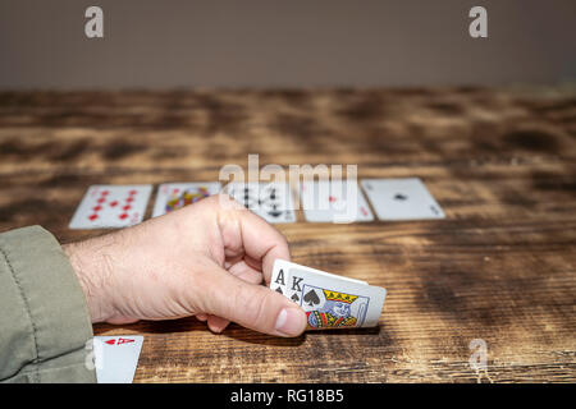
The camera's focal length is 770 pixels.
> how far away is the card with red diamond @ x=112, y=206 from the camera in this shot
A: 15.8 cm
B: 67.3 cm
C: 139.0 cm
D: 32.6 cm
B: 67.3 cm
